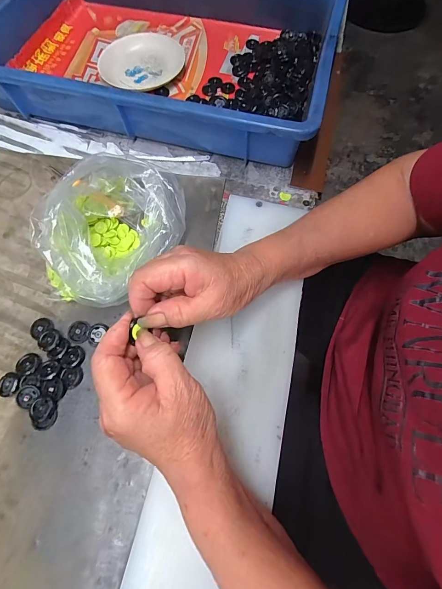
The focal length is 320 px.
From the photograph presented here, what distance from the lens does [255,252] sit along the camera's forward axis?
0.908 feet

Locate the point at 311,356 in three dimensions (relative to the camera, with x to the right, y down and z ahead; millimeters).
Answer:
(122, 78, 451)

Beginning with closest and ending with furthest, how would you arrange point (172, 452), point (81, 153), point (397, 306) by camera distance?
1. point (172, 452)
2. point (397, 306)
3. point (81, 153)

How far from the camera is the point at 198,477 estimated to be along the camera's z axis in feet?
0.713

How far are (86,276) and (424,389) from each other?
0.267 meters

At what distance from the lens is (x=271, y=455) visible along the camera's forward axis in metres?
0.277

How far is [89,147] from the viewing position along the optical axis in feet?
1.253

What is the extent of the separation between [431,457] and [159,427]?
17.5 centimetres

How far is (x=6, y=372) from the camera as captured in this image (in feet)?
0.994

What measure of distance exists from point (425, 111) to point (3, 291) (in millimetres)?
1386

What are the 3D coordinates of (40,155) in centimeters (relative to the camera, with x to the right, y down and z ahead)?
(-22.2, -17.3, 37.4)

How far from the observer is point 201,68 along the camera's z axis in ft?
1.350

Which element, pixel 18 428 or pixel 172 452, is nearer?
pixel 172 452

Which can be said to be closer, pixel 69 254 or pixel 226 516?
pixel 226 516

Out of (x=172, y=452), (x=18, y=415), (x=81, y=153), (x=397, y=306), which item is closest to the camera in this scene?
(x=172, y=452)

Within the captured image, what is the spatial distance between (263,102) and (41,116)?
0.940 ft

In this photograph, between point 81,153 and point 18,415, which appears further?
point 81,153

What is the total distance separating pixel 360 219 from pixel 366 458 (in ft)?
0.671

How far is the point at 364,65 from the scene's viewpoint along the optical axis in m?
1.126

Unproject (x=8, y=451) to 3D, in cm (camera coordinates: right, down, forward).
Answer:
(-17.5, 12.4, 28.9)

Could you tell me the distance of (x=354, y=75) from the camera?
3.649 feet

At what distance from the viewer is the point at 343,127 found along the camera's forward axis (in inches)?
43.72

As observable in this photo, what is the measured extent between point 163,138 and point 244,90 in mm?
128
